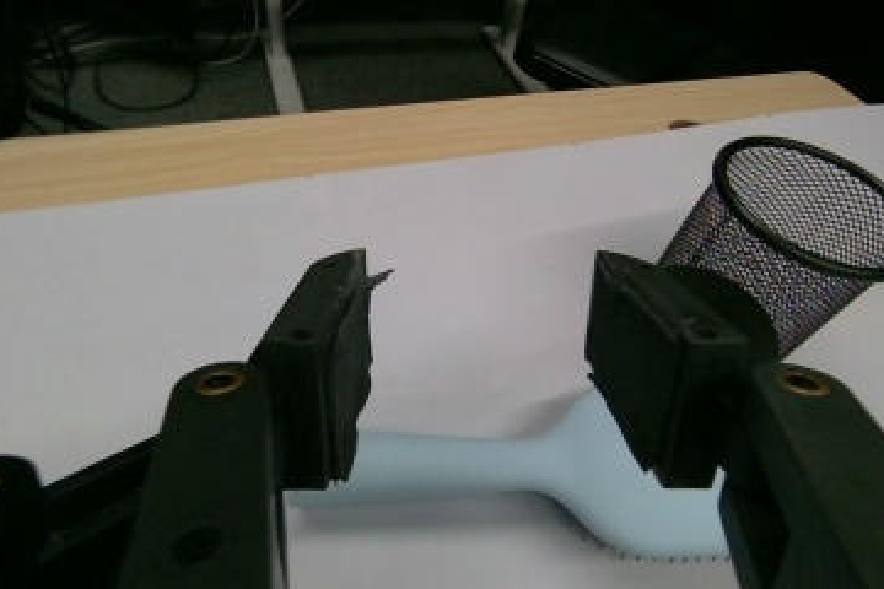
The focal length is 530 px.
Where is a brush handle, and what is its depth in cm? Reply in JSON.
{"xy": [413, 465], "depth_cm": 20.0}
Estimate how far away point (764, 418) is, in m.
0.066
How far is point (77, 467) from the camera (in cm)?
20.9
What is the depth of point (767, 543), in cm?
6.5
